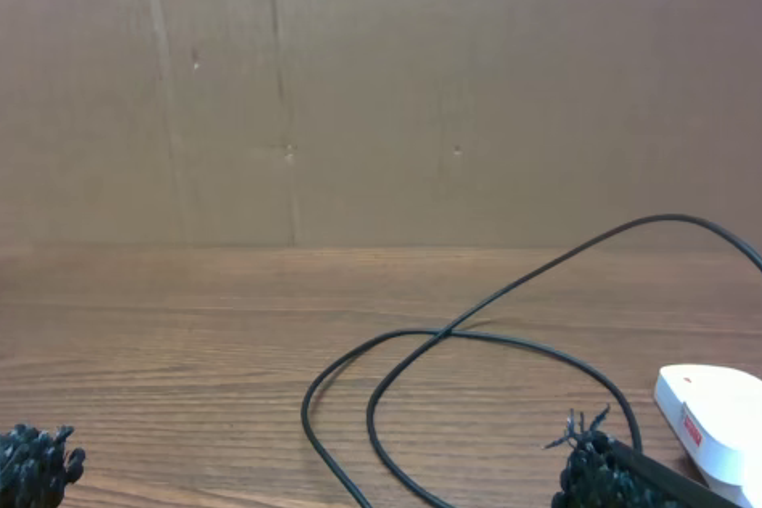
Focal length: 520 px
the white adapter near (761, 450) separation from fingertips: 28 centimetres
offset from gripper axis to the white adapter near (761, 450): 22 centimetres to the right; 12 centimetres down
